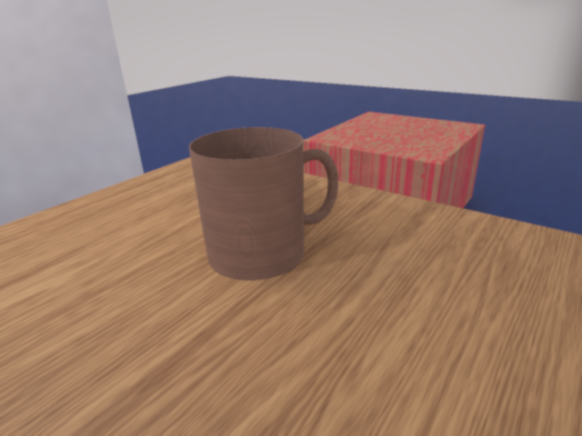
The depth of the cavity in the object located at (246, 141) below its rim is 10.7 cm.
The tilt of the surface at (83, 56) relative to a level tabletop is 90°.
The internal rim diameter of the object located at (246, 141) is 9.2 cm.
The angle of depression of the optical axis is 27°.
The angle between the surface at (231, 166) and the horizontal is 90°.
